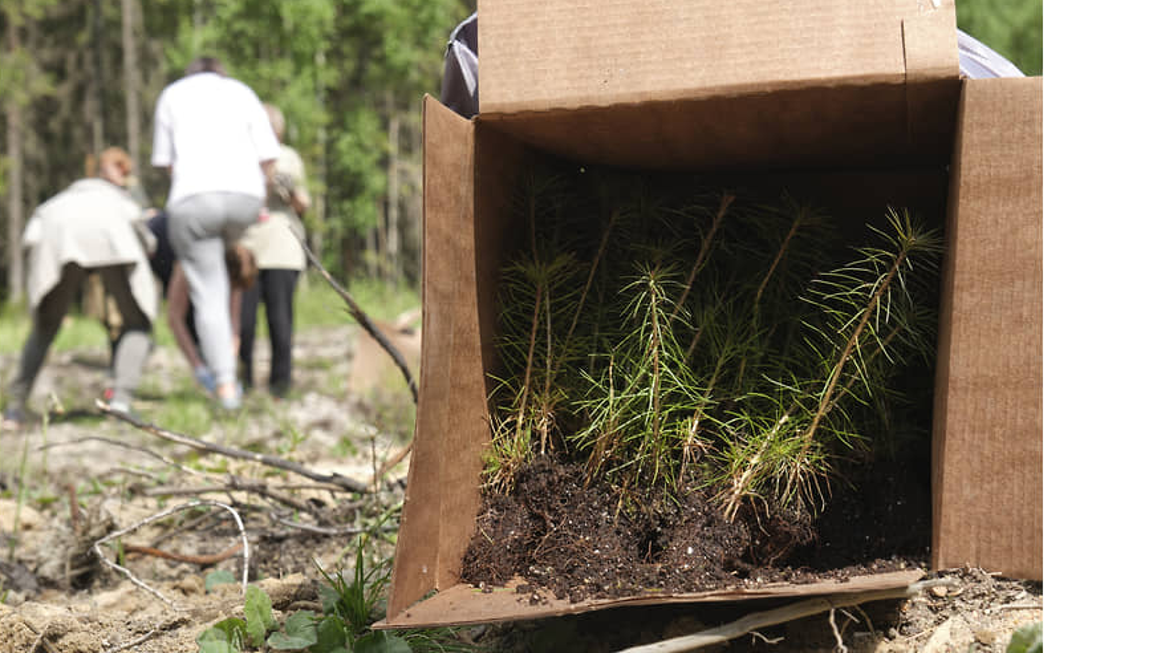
Which of the fallen stick at pixel 234,450 and the surface at 641,406 is the camera farther from?
the fallen stick at pixel 234,450
Can you tell if the surface at 904,430 is more than 4.6 metres away from the camera? Return a boolean.
false
Of the two, the surface at 792,495 and the surface at 339,524, which is closest to the camera?
the surface at 792,495
For the log: distance between the fallen stick at pixel 234,450 and the surface at 641,406? No need to be exact.
roughly 1.3 metres
The surface at 904,430 and the surface at 339,524: distance? No need to be exact.
roughly 1.5 metres
